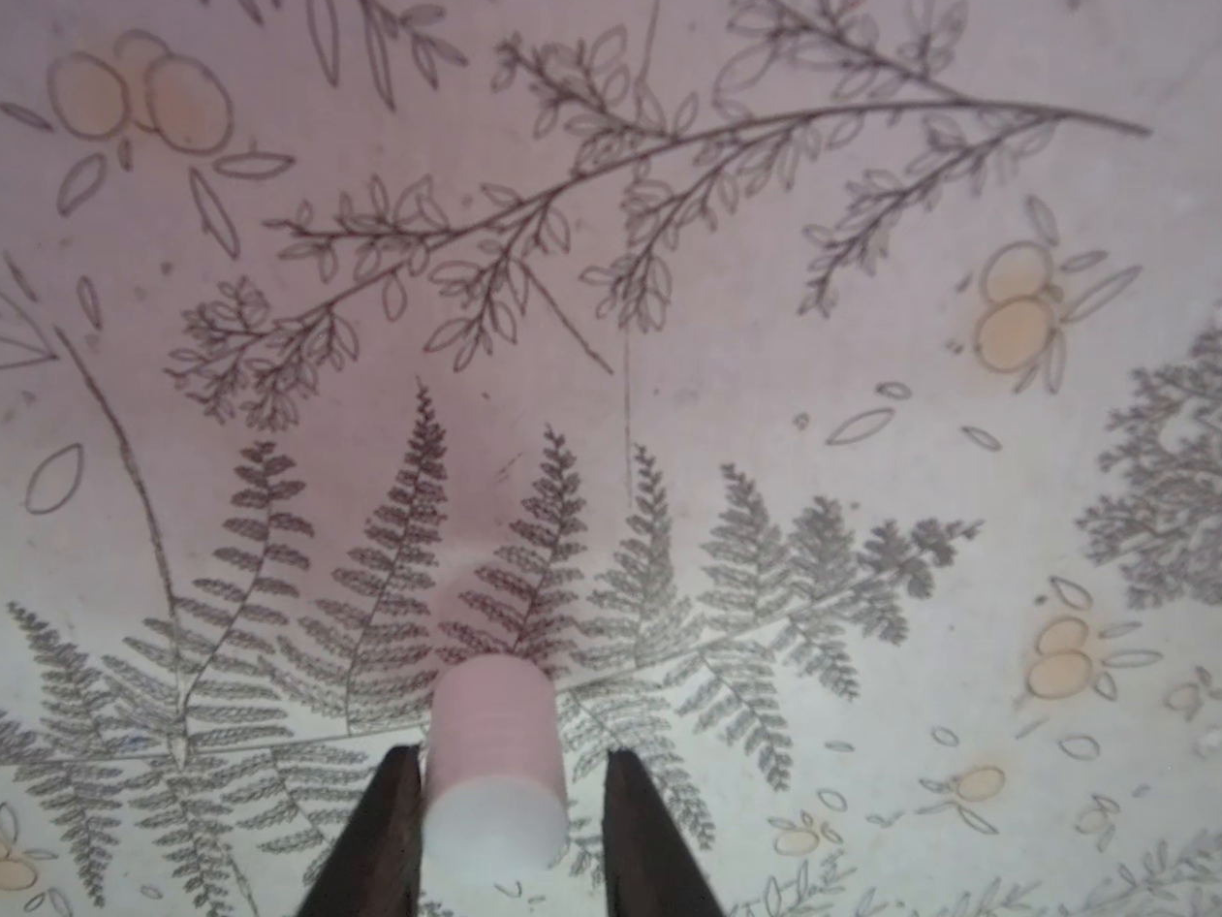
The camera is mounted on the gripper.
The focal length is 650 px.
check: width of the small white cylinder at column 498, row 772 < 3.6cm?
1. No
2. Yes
2

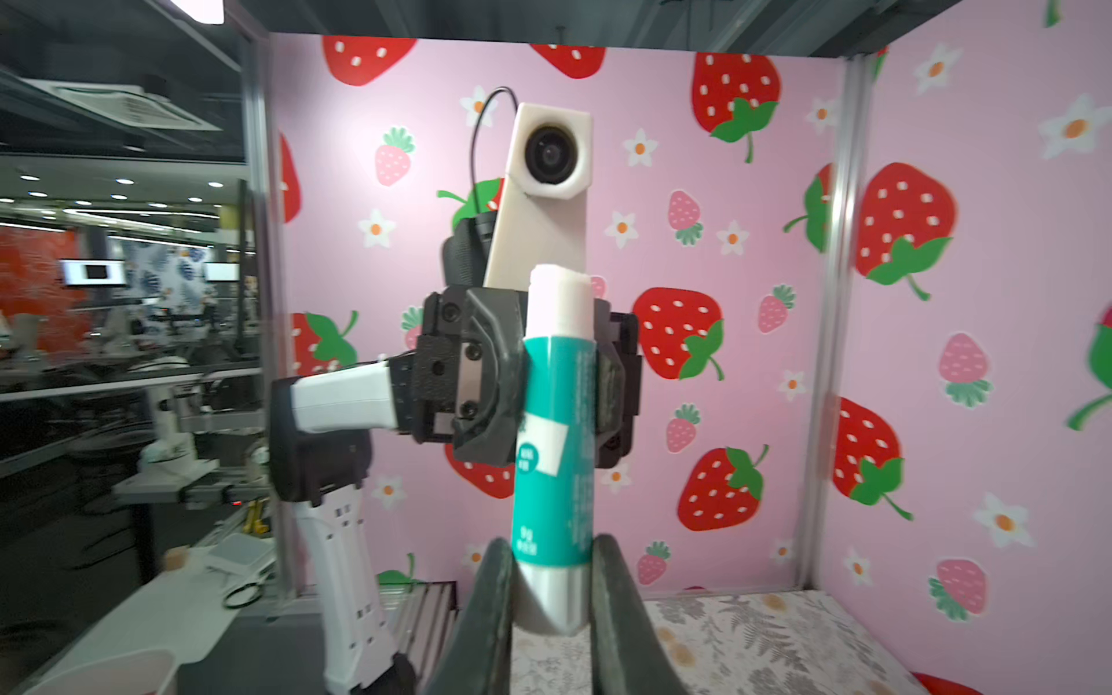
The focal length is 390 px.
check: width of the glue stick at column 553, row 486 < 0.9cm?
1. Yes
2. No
2

